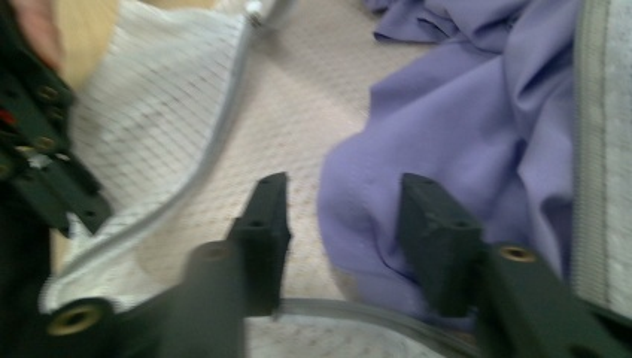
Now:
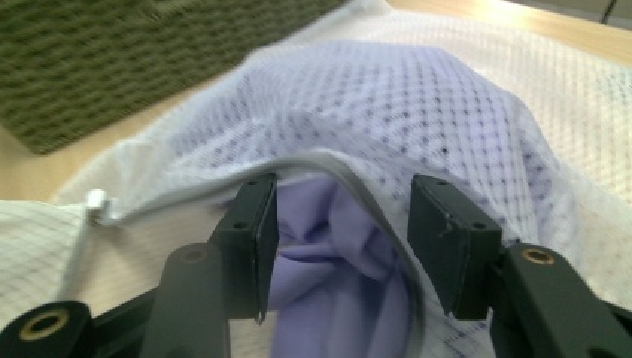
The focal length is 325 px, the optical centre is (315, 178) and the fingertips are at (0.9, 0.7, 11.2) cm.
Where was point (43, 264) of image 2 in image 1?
[211, 72]
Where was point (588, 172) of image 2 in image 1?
out of view
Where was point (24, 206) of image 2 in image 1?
[188, 13]
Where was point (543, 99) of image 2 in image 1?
out of view
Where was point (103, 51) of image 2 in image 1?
out of view
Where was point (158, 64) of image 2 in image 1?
out of view
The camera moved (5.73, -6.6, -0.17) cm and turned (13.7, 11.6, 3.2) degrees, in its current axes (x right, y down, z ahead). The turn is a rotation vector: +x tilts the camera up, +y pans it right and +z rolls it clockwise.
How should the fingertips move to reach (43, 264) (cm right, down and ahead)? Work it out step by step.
Same point in image 1: (211, 72)
Lens distortion: small
With the camera's turn undone = (211, 72) rotated by (-13.7, -11.6, -3.2) degrees = (135, 156)
Parallax in y = 156 − 264 = -108 px
Pixels from centre = 156 − 178 = -22 px
Depth = (focal length × move down − pixels from centre × move ahead) / parallax = (325 × (-6.6) − (-22) × (-0.17)) / (-108) = (-2145 − 3.74) / (-108) = -2148.74 / (-108) = 19.9 cm
Right of the camera = (x − centre x) × depth / focal length = (43 − 315) × 19.9 / 325 = -16.7 cm
Down from the camera = (y − centre y) × depth / focal length = (264 − 178) × 19.9 / 325 = 5.3 cm
From the fingertips = (right, down, depth) − fingertips = (-16.7, 5.3, 19.9) − (0.9, 0.7, 11.2) = (-17.6, 4.6, 8.7) cm
Between the fingers? no
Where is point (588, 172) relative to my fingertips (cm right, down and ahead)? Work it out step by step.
Same point in image 1: out of view, so can't triangulate
Depth by eye ≈ 19.4 cm
Right of the camera ≈ 16.5 cm
Down from the camera ≈ -0.4 cm
From the fingertips = (right, down, depth) − fingertips = (16.5, -0.4, 19.4) − (0.9, 0.7, 11.2) = (15.6, -1.1, 8.2) cm
Between the fingers? no
